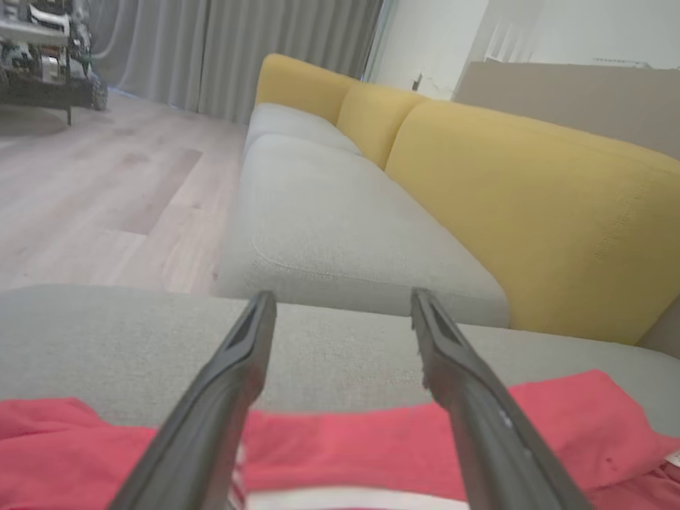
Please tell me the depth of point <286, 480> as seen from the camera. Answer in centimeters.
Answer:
That's 19.5 cm.
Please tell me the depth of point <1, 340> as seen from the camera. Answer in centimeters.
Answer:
Point <1, 340> sits about 25.9 cm away.
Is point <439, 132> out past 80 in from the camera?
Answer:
nope
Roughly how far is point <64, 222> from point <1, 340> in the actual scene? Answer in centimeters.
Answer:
Just about 97.8 cm.
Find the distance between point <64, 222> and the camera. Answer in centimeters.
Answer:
103.0 cm from the camera.
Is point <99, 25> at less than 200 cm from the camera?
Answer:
nope
